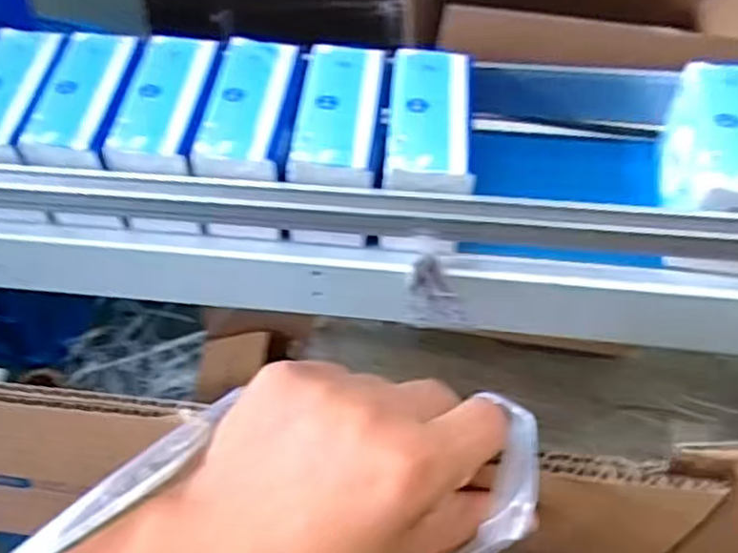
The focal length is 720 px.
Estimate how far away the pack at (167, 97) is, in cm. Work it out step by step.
Edge pixels: (176, 37), (144, 173)
True size ≈ 11.1 cm
Size in the image = sqrt((176 - 144)^2 + (173 - 37)^2) = 140 px
Distance = focal length * true size / size in the image = 720 * 11.1 / 140 = 57.1 cm
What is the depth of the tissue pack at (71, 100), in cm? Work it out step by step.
Edge pixels: (94, 33), (55, 166)
True size ≈ 11.3 cm
Size in the image = sqrt((94 - 55)^2 + (166 - 33)^2) = 139 px
Distance = focal length * true size / size in the image = 720 * 11.3 / 139 = 58.5 cm
